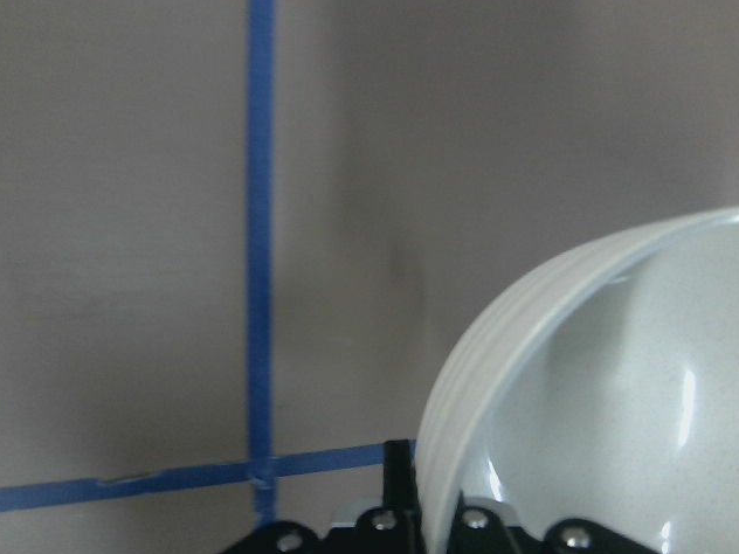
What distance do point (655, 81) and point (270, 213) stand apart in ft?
0.61

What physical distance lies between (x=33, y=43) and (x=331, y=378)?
0.552 ft

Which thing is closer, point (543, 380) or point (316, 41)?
point (543, 380)

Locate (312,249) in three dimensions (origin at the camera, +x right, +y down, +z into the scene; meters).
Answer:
(-0.024, -0.011, 0.226)

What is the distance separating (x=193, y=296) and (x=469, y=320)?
0.397 ft

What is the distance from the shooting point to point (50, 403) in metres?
0.21

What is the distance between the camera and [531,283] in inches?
5.21

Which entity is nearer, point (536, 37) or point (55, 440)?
point (55, 440)

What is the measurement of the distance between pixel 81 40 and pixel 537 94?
18.2 cm

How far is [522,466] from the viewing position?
0.605 feet

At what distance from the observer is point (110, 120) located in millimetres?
200

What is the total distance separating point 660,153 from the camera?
0.26m

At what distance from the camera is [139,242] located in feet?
0.69

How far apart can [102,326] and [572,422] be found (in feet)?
0.58

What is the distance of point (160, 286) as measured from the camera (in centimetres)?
21.4

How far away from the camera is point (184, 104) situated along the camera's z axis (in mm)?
205

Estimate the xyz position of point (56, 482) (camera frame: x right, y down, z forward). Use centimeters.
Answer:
(-12.5, 8.2, 21.6)

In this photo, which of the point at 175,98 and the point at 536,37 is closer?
the point at 175,98

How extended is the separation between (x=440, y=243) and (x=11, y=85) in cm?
17.2

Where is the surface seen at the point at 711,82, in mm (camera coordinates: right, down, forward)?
(164, -93, 258)

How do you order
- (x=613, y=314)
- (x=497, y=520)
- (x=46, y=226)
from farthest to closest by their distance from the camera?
(x=46, y=226) > (x=613, y=314) > (x=497, y=520)

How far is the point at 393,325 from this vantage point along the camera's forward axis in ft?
0.79

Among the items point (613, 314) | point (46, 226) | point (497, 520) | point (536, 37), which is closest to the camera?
point (497, 520)
